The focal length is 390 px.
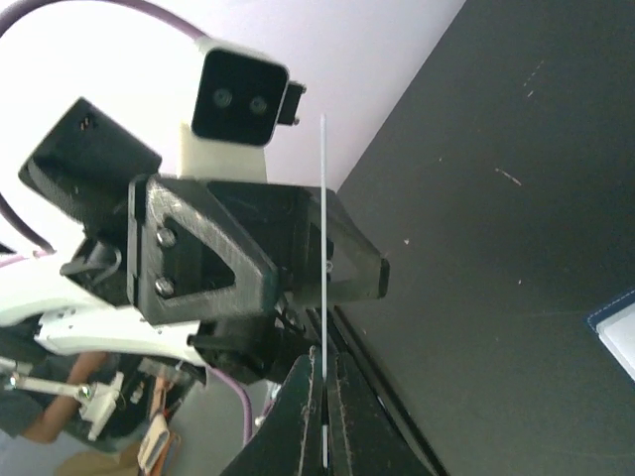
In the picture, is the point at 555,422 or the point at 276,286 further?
the point at 555,422

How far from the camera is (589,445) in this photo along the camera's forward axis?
0.732ft

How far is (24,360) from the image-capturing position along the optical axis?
0.45 m

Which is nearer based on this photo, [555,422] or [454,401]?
[555,422]

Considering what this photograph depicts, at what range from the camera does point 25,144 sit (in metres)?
0.57

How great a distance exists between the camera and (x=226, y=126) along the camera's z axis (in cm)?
19.0

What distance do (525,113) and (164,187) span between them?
14.89 inches

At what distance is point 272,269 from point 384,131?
563 mm

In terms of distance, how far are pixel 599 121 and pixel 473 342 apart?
211 mm

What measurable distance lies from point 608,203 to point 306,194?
0.762ft

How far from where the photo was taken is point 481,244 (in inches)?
14.12

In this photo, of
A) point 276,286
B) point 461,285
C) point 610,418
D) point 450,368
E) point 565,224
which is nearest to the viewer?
point 276,286

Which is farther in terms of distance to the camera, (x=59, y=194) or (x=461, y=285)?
(x=461, y=285)

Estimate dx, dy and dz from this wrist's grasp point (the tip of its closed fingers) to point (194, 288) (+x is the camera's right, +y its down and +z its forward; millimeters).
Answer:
(-55, -12, 75)

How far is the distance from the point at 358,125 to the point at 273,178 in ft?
0.60

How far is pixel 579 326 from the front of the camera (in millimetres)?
257

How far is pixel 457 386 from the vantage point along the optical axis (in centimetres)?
31.0

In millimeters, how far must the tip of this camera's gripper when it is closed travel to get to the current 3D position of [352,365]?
14

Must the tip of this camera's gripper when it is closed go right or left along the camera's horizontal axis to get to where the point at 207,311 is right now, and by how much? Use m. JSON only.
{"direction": "left", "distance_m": 0.042}

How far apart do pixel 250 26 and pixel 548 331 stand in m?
0.59

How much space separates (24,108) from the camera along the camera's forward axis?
0.56m

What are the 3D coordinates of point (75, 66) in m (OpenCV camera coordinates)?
(-0.345, -0.250, 0.557)

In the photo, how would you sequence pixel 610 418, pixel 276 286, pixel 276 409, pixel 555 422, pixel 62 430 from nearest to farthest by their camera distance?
pixel 276 409 < pixel 276 286 < pixel 610 418 < pixel 555 422 < pixel 62 430

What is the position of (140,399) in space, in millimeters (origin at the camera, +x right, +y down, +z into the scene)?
(-538, 497, 1197)

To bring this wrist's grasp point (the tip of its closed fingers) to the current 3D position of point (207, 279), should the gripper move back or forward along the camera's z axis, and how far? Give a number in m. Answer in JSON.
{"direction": "forward", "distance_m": 0.090}

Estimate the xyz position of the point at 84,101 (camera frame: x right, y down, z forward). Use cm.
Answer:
(-13.4, -8.1, 22.5)

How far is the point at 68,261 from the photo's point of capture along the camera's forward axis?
0.32m
